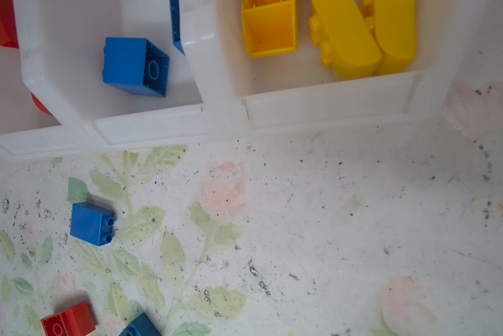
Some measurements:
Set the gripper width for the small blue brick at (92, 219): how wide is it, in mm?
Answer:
roughly 45 mm
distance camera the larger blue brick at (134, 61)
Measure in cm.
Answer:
roughly 19.4 cm
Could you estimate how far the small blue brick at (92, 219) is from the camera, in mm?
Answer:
roughly 252 mm
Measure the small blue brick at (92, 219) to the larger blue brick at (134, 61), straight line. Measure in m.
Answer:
roughly 0.146 m
